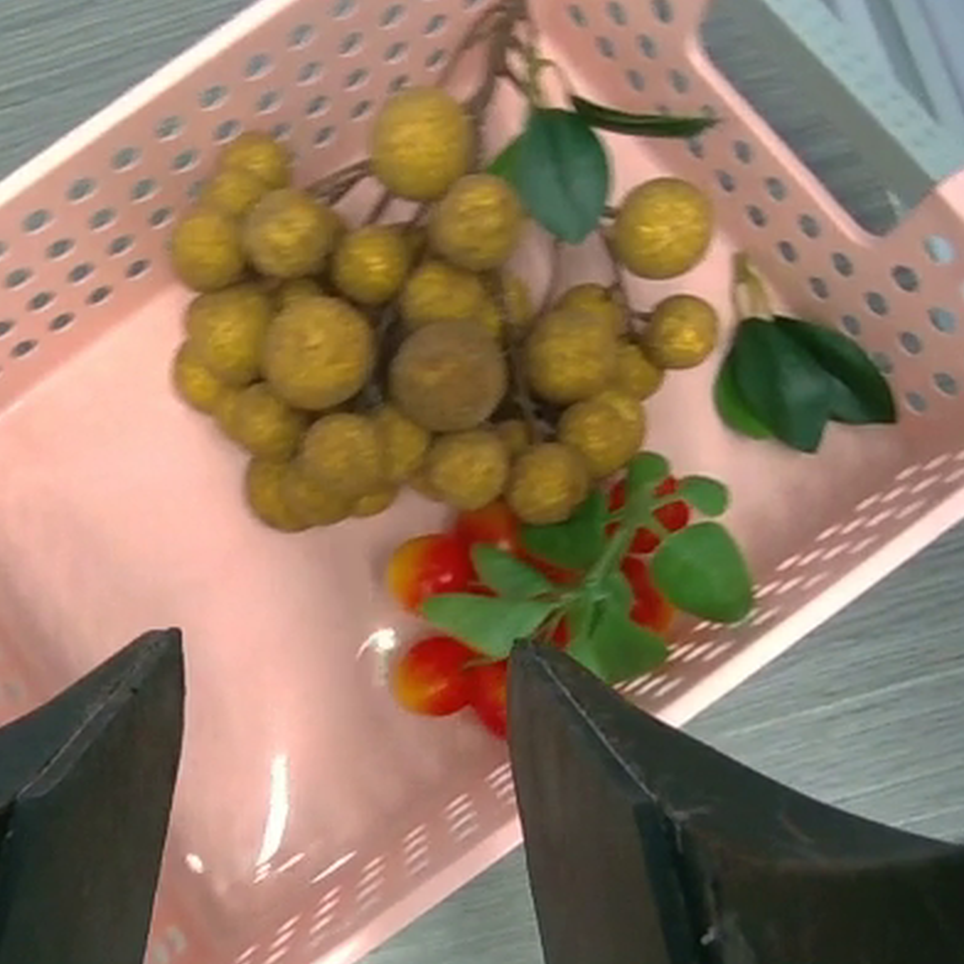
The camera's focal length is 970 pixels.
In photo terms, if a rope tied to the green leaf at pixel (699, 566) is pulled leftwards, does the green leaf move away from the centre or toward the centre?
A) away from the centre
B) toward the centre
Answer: B
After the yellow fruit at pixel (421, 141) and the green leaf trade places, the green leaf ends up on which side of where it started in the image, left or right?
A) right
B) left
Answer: B
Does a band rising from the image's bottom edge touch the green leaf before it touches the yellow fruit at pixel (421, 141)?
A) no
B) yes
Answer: B
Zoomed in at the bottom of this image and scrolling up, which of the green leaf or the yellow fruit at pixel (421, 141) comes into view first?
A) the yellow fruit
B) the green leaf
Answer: B
